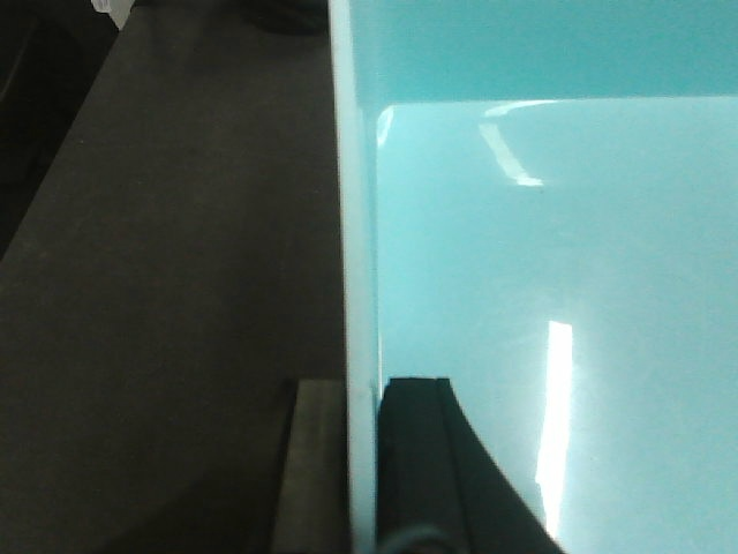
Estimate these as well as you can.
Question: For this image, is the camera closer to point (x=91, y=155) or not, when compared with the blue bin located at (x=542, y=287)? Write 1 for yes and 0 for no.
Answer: 0

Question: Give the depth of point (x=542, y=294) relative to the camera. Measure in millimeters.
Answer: Roughly 205 millimeters.

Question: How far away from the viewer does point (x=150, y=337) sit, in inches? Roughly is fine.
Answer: It's 19 inches away.

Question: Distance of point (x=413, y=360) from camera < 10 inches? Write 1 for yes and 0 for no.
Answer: 1

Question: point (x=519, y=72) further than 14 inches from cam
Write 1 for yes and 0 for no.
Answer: 0

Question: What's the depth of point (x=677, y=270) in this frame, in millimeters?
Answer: 207 millimeters from the camera.

